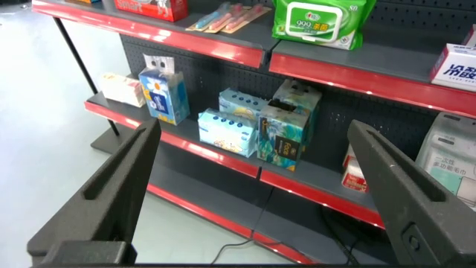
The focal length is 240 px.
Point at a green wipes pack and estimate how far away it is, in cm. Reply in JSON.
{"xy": [316, 22], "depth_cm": 51.9}
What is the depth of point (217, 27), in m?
0.61
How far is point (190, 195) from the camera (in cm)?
112.8
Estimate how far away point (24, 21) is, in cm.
268.9
